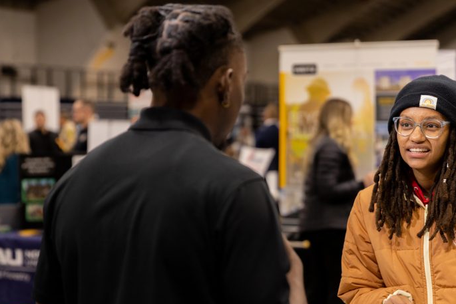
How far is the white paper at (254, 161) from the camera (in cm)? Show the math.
Edge pixels: (240, 149), (270, 164)
True size ≈ 29.6 cm
Size in the image = sqrt((270 - 240)^2 + (164 - 149)^2) = 34 px
Focal length ≈ 760 px
Distance from the camera = focal length * true size / size in the image = 760 * 29.6 / 34 = 661.6 cm
